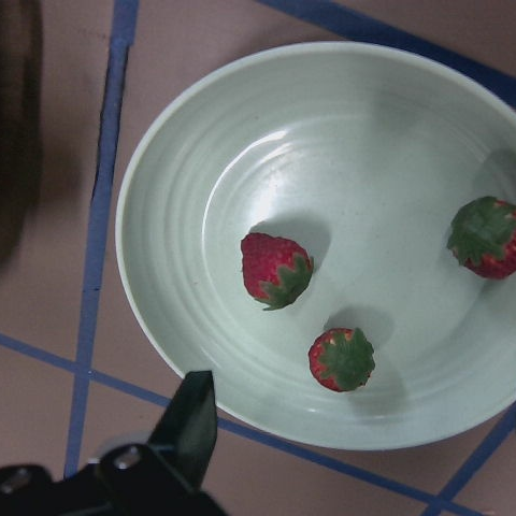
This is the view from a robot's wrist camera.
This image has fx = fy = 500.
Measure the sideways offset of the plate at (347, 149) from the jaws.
Left 0.5 centimeters

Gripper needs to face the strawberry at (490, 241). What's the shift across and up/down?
Right 4.7 centimeters; up 3.8 centimeters

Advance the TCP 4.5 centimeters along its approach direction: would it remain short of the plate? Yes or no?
Yes

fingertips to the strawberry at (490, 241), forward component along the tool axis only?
3.6 centimeters

